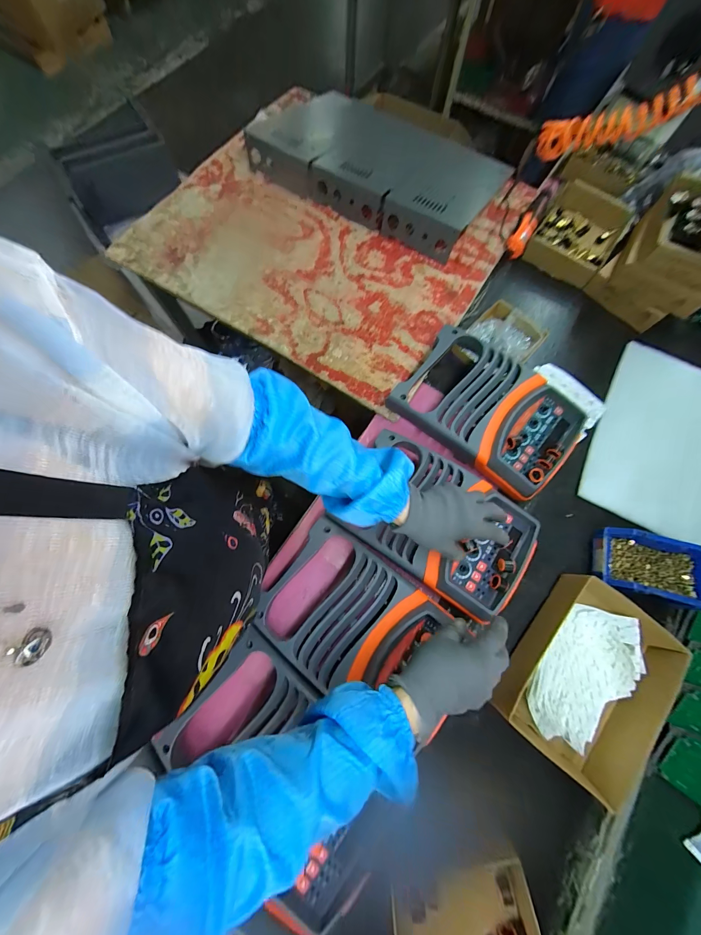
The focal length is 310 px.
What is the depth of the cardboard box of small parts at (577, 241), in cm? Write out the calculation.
Endpoints: (602, 191), (553, 278)
Actual size ≈ 25.3 cm
Size in pixels = sqrt((602 - 553)^2 + (278 - 191)^2) = 100 px
Distance = focal length * actual size / size in pixels = 310 * 25.3 / 100 = 78.4 cm
